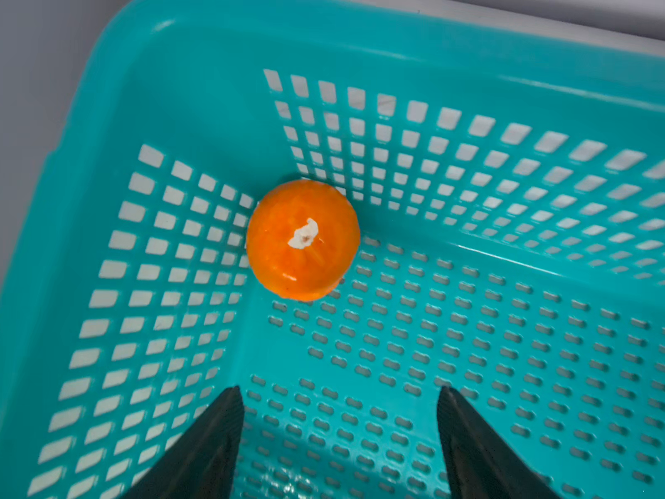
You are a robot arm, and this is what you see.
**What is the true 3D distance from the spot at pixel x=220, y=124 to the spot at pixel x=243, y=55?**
Somewhere around 4.2 centimetres.

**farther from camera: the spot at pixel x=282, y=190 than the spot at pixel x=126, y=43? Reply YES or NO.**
YES.

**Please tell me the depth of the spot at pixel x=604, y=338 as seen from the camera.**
The spot at pixel x=604, y=338 sits about 15.0 centimetres away.

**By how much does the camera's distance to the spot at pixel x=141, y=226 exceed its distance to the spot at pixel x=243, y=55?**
Roughly 2.0 centimetres farther from the camera.

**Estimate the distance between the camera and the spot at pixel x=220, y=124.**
13.1 centimetres or so.

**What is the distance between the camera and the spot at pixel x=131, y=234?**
Somewhere near 11.4 centimetres.

